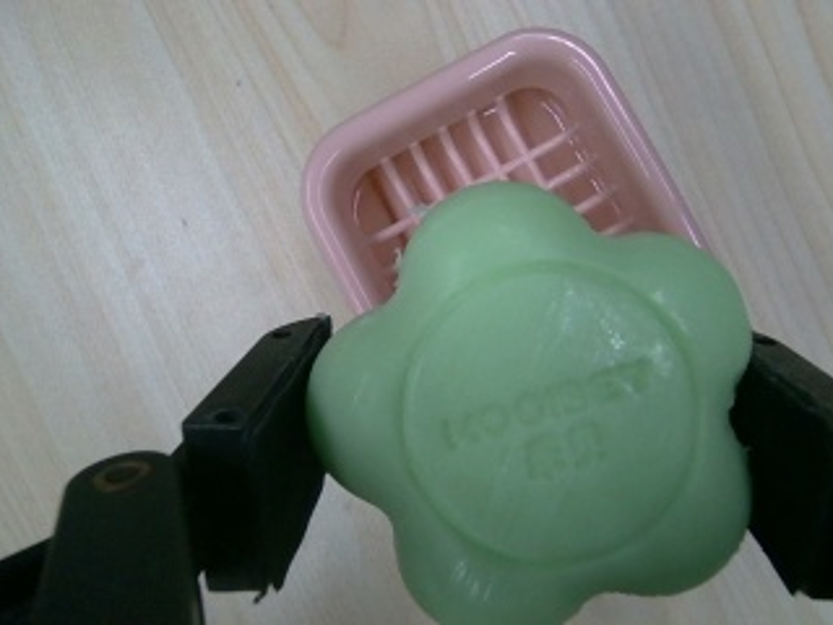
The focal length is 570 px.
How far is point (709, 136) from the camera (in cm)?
17.3
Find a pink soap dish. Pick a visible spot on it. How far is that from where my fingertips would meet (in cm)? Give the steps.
Where the fingertips would meet: pixel (502, 345), depth: about 11.2 cm
Pink soap dish: pixel (516, 115), depth: about 15.4 cm
Forward = object depth - fingertip depth = 15.4 - 11.2 = 4.2 cm
Right of the fingertips: about 0.7 cm
Down from the fingertips: about -6.0 cm
Total distance = sqrt(forward^2 + right^2 + down^2) = sqrt(4.2^2 + 0.7^2 + (-6.0)^2) = 7.4 cm
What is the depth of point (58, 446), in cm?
17.1
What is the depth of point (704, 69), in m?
0.173
